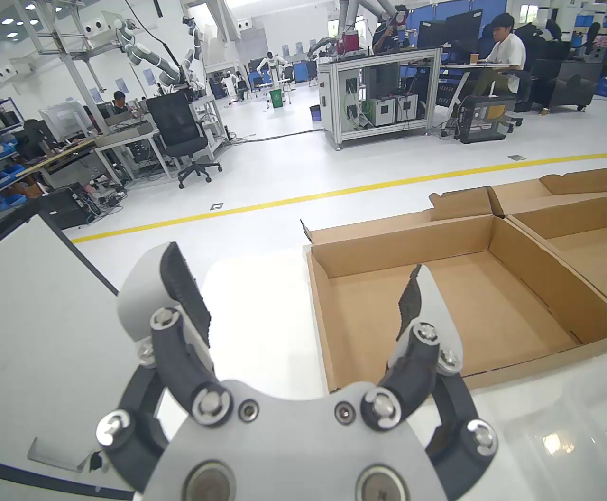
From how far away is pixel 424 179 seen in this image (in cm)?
203.5

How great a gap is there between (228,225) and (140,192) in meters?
1.90

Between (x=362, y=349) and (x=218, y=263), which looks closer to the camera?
(x=362, y=349)

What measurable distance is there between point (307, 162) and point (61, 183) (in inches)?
123.02

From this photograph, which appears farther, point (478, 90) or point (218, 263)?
point (478, 90)

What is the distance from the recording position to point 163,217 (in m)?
2.35

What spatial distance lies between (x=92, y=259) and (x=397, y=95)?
12.440 ft

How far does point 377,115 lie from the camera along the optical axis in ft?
8.85

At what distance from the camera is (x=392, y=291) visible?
360 mm

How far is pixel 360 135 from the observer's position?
2805 millimetres

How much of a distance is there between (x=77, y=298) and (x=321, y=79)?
3395mm

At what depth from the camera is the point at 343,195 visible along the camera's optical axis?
2.06 m

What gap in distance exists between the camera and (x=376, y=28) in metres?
2.77

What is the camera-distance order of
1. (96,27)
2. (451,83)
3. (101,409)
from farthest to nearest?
(96,27) > (451,83) > (101,409)

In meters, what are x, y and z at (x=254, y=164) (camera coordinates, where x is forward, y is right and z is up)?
(3.047, -0.559, 1.215)

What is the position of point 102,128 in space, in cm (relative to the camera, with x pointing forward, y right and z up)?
(309.9, -282.2, 183.3)

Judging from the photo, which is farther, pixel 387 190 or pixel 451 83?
pixel 451 83

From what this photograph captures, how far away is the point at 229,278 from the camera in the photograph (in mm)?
452

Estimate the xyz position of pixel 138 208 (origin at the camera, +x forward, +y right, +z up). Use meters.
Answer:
(2.650, -1.891, 0.559)

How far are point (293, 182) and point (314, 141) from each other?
1334mm

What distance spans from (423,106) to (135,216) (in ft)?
12.30

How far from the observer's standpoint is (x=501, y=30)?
2.03 metres

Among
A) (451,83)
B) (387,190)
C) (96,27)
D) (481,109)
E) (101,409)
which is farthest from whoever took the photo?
(96,27)
